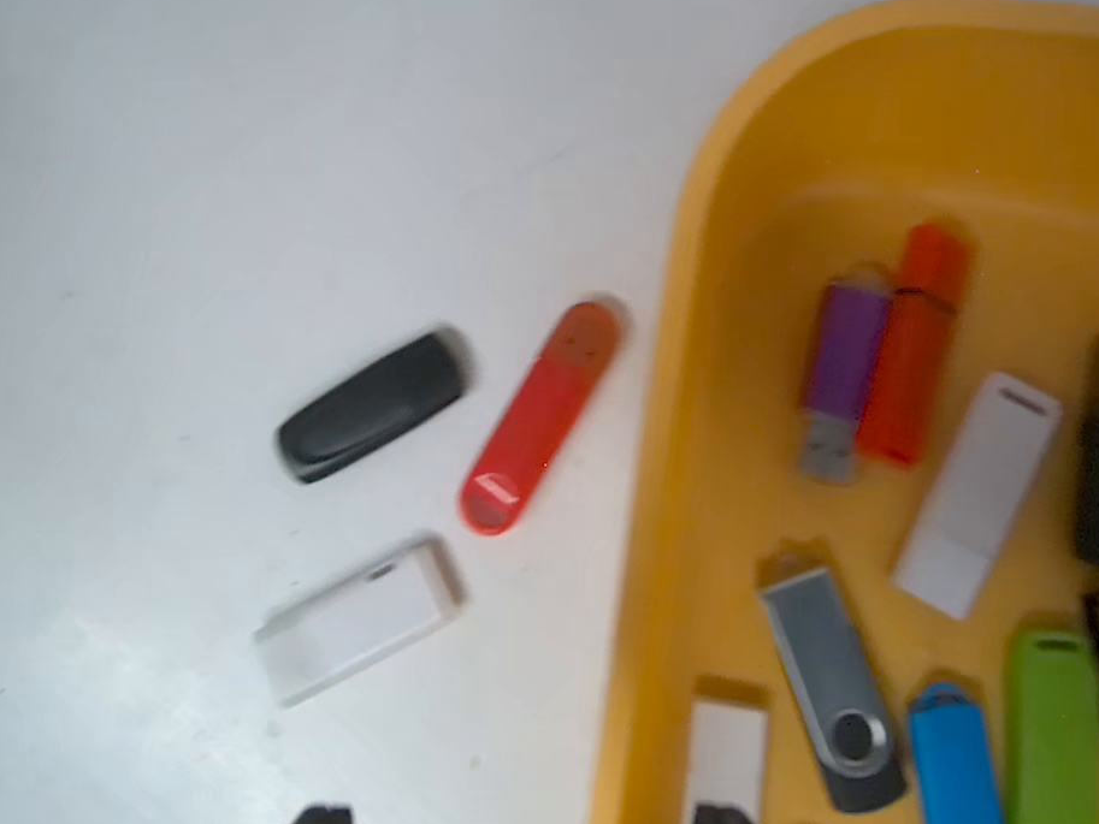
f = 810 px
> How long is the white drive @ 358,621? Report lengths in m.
About 0.054 m, I think.
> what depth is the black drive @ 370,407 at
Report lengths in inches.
Depth: 8.4 in.
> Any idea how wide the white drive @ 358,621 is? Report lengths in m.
0.022 m or so.
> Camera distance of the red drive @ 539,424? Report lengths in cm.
Close to 20.6 cm.
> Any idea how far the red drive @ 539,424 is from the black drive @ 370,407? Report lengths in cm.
The distance is about 4.5 cm.
